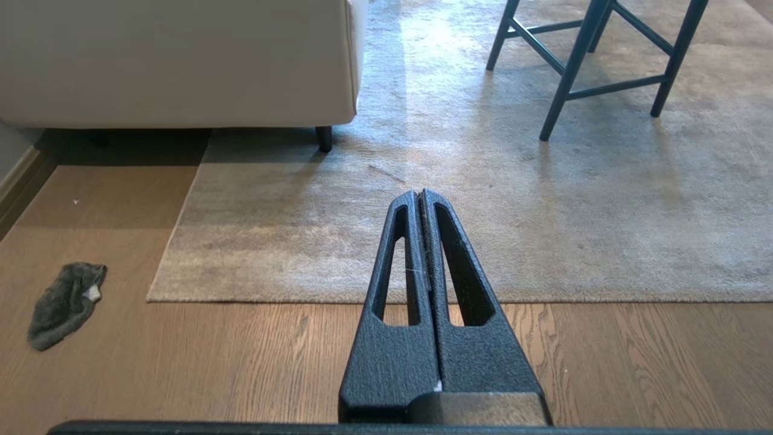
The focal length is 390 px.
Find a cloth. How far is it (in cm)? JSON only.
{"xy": [66, 304], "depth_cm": 78.8}
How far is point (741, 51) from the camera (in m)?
1.359
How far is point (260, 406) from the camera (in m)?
0.696
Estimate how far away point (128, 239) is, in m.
0.911
